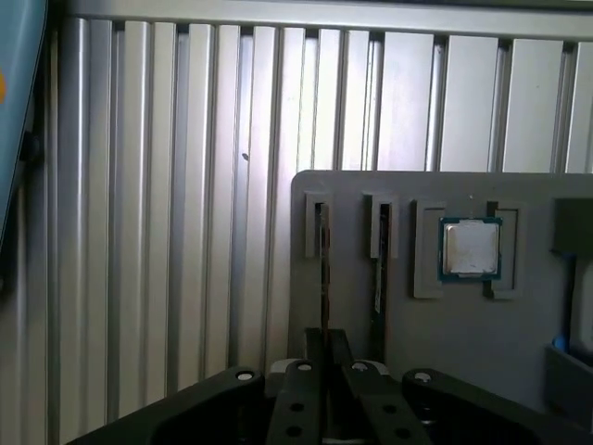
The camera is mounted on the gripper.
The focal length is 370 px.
From where this photo was taken, how far away is the grey parts holder near column 352, row 307? In mm, please. Tell me briefly.
About 225 mm.

camera to the processor chip near column 470, row 248 distance pls
In mm, please. Tell me briefly.
Roughly 210 mm.

For this image, determine the depth of pixel column 156, row 317. In mm, please. Tell me briefly.
Close to 234 mm.

Where along the depth axis is pixel column 526, row 218, counting from the camera? In mm, please. Answer in a sentence.
It's 212 mm away.

What's the range from the camera to pixel column 448, row 201? In mm, please. Tell me briefly.
About 218 mm from the camera.

Work out how far the processor chip near column 470, row 248 is from the grey parts holder near column 352, row 307. In mm, please. Answer in a sentence.
That's roughly 77 mm.

How far does pixel column 56, row 293 lie from the point of view of this shot? In mm, please. Tell me briefly.
Somewhere near 234 mm.

